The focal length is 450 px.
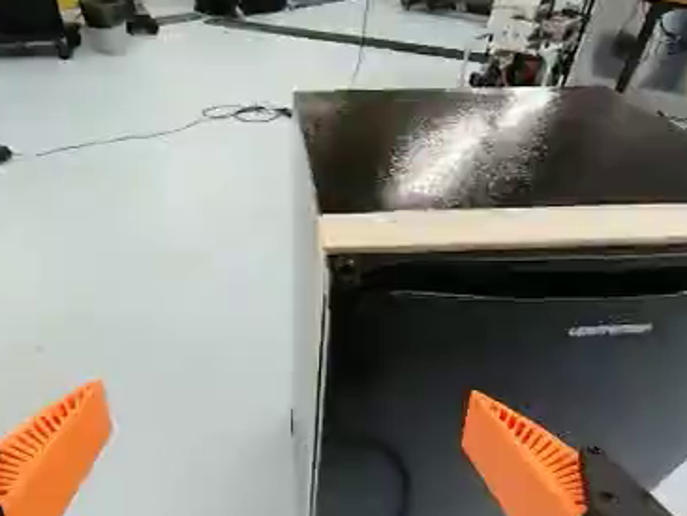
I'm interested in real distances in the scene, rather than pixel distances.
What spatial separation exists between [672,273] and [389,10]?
6.265 meters

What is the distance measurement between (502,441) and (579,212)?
1.056 ft

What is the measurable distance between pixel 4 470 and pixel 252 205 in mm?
1910

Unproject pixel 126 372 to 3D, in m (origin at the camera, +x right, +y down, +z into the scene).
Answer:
(-0.611, 0.323, 1.180)

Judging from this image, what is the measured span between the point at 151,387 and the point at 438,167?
1.015 metres

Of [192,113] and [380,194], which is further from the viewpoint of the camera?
[192,113]

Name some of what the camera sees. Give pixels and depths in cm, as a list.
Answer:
- fridge (652, 160): 52.4 cm

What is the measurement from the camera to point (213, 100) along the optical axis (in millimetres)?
3071

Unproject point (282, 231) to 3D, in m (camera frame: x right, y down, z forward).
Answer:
(-0.251, -0.102, 1.823)

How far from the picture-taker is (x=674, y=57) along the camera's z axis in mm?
3124

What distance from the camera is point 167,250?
1664mm

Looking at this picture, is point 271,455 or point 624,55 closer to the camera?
point 271,455

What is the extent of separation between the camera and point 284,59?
13.307 ft

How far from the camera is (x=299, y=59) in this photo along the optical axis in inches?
160.55

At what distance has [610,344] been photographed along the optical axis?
41.0cm

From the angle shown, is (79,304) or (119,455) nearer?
(119,455)

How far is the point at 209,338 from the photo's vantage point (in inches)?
51.68

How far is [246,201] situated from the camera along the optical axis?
6.555 ft
